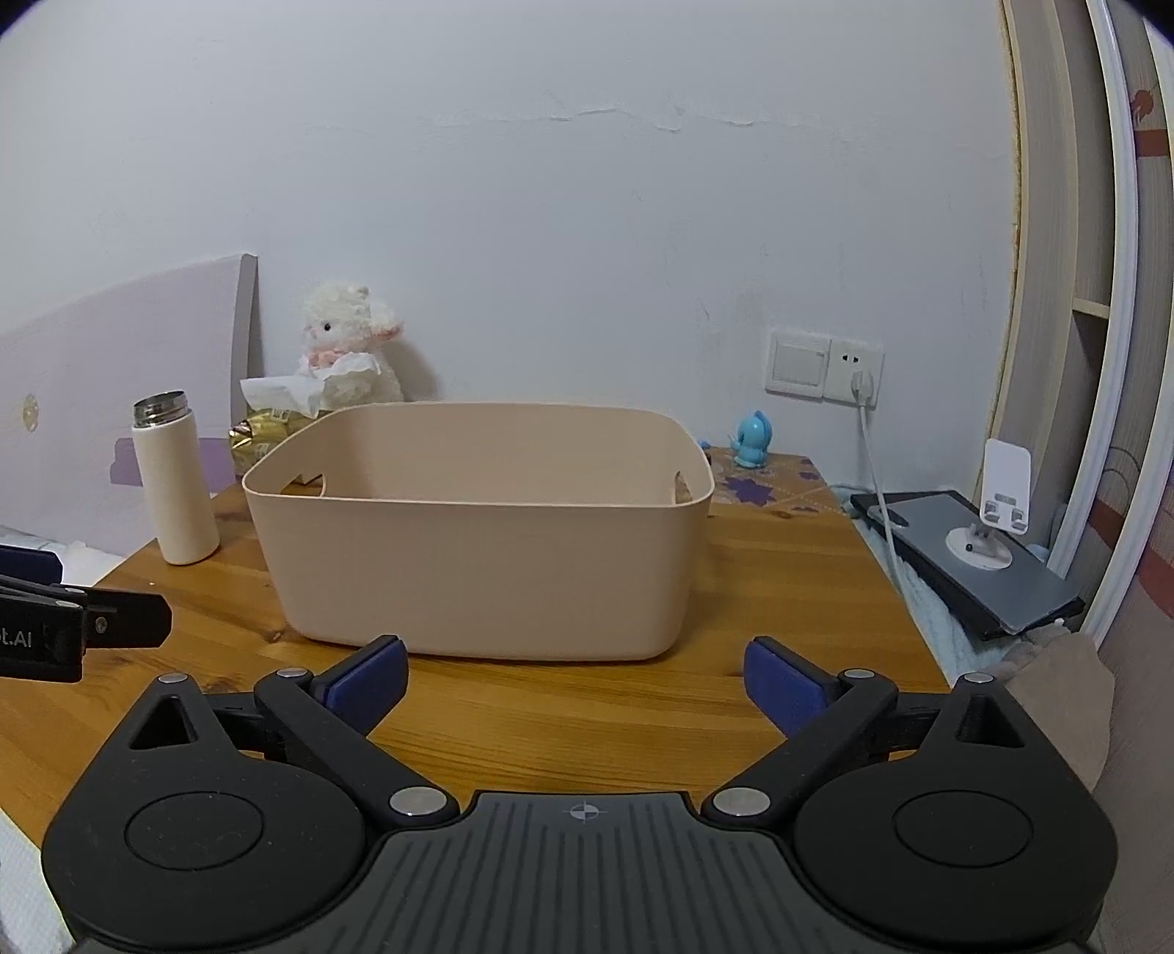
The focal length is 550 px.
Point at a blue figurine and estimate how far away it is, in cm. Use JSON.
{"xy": [756, 432], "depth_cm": 67.5}
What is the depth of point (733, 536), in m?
0.52
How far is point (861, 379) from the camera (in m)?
0.69
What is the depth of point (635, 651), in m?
0.34
